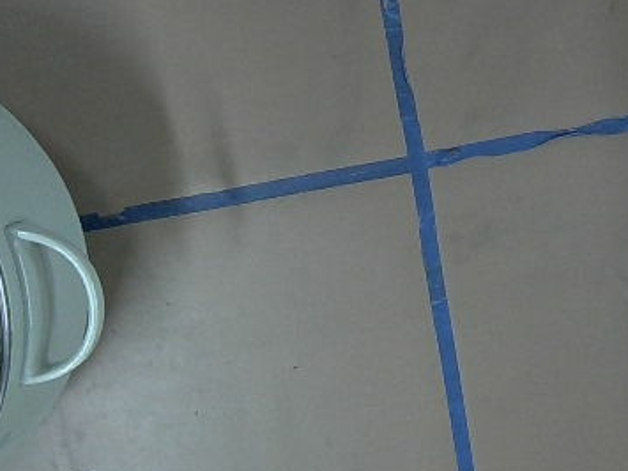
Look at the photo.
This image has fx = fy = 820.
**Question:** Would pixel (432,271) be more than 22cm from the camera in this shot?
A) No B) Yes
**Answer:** B)

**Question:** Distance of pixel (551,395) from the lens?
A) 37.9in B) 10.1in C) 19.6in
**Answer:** C)

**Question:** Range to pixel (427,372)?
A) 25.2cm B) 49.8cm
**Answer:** B)

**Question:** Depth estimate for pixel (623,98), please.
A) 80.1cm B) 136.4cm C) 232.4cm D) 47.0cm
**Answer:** D)

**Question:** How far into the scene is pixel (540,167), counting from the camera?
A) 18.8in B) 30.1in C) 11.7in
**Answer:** A)

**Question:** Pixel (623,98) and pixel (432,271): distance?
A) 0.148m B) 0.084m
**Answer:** A)

